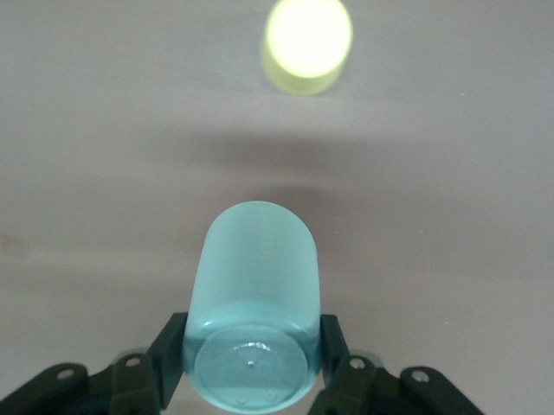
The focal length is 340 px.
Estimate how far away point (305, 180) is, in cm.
33.9
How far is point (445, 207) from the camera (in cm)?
34.4
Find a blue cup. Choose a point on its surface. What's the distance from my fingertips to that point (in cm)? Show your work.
Where the fingertips would meet: at (257, 330), depth ≈ 16.4 cm
Blue cup: at (251, 345), depth ≈ 12.6 cm
Ahead = object depth - fingertip depth = 12.6 - 16.4 = -3.8 cm
Right of the fingertips ≈ 0.0 cm
Down from the fingertips ≈ -0.8 cm
Distance = √(ahead² + right² + down²) = √((-3.8)² + 0.0² + (-0.8)²) = 3.9 cm
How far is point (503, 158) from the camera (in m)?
0.328
